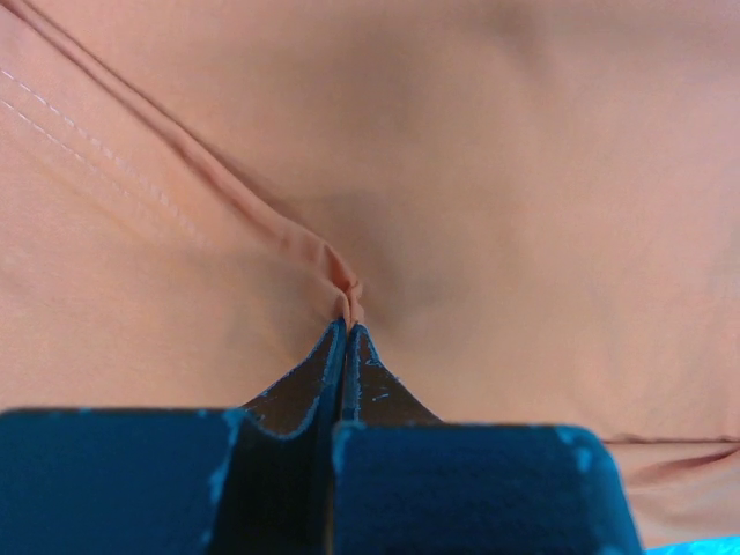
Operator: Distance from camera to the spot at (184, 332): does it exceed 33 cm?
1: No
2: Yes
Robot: 1
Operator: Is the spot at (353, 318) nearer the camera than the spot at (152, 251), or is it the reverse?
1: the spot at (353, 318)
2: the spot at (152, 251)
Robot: 2
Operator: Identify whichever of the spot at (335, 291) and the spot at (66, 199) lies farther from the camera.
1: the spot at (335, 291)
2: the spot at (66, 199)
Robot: 1
